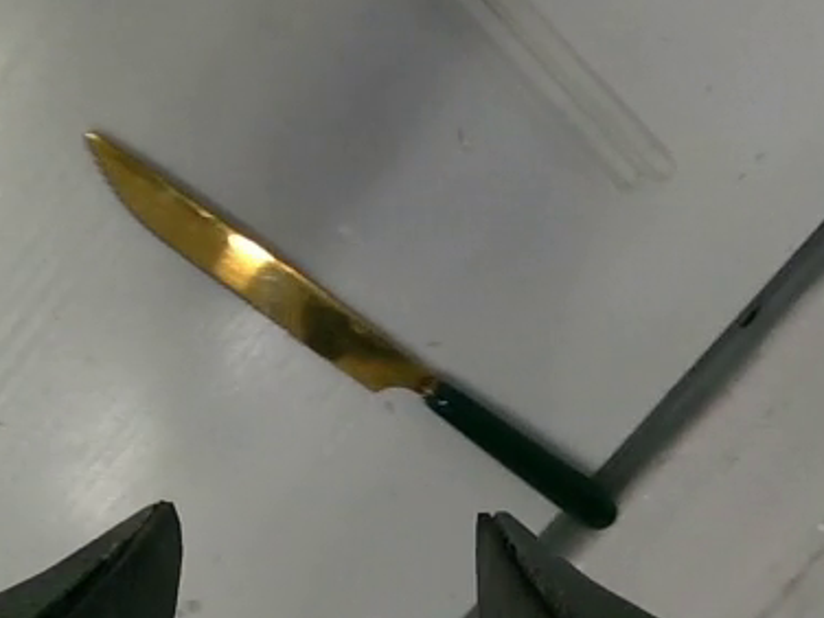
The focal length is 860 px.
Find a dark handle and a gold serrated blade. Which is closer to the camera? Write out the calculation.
Dark handle: pixel (516, 448), depth ≈ 26.6 cm
Gold serrated blade: pixel (193, 229), depth ≈ 22.4 cm
Comparison: 22.4 < 26.6
Closer: gold serrated blade
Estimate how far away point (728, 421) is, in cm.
28.0
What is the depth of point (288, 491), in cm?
26.3
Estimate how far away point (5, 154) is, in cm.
20.8
